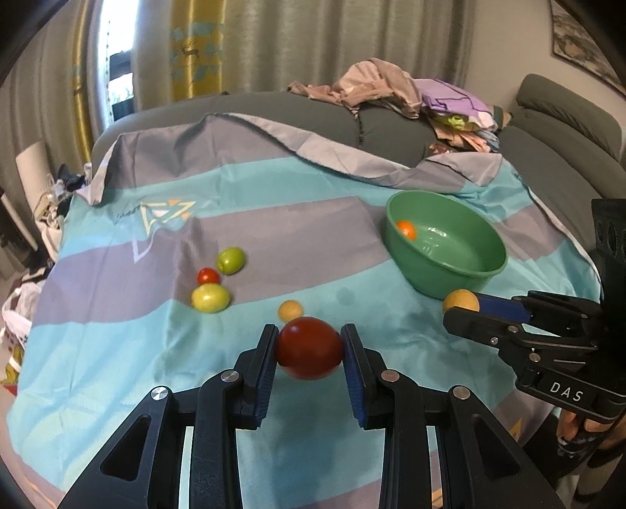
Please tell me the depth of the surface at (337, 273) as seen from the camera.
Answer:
31.4 centimeters.
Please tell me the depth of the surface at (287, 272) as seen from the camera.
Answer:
31.7 centimeters.
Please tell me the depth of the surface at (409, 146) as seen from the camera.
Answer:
61.8 centimeters.
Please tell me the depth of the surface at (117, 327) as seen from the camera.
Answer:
22.5 centimeters.
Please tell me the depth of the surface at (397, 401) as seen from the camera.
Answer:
6.4 centimeters.
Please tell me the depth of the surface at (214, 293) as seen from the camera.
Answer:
25.4 centimeters.
